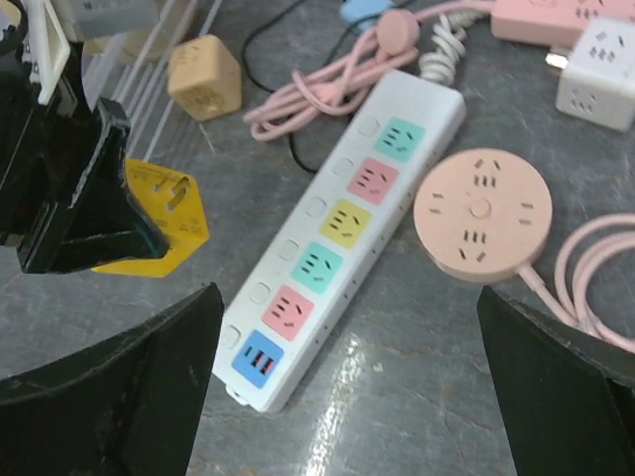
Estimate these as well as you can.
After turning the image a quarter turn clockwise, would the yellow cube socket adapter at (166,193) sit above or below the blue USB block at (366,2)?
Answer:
above
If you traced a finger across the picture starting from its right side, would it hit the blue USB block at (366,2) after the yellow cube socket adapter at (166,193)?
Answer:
no
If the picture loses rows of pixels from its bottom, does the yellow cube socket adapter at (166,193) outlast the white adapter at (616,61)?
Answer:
no
